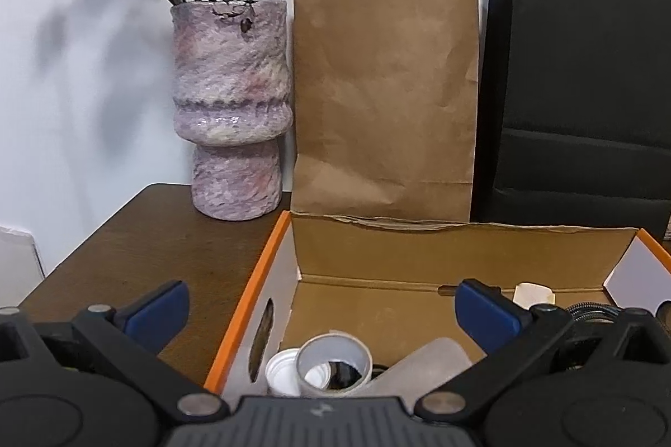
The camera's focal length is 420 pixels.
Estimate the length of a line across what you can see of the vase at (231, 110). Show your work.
Real size: about 12.4 cm
Endpoints: (176, 112), (291, 109)
Apparent size = sqrt((291 - 176)^2 + (112 - 109)^2) = 115 px
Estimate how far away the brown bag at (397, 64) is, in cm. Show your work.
Real size: about 20.2 cm
Endpoints: (293, 62), (477, 66)
Apparent size = sqrt((477 - 293)^2 + (66 - 62)^2) = 184 px
Distance from the camera = focal length * real size / apparent size = 420 * 20.2 / 184 = 46.1 cm
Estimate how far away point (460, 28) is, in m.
0.405
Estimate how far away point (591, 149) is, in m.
0.372
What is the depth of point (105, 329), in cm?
8.1
